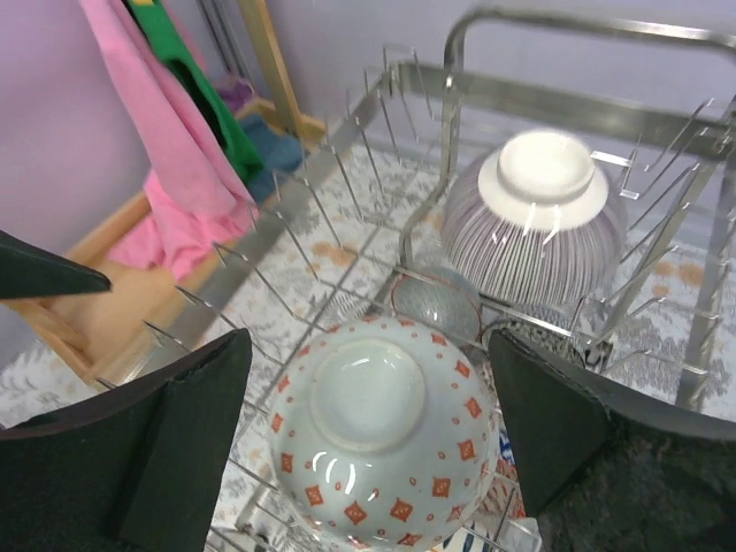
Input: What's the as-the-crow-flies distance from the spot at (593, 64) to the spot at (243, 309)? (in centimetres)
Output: Approximately 58.8 cm.
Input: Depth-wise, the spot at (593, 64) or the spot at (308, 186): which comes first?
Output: The nearer one is the spot at (308, 186).
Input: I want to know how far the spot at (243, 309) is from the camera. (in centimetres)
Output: I'd estimate 69.0 cm.
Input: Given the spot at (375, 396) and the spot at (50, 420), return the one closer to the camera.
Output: The spot at (50, 420), it seems.
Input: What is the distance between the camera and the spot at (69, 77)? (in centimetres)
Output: About 65.5 cm from the camera.
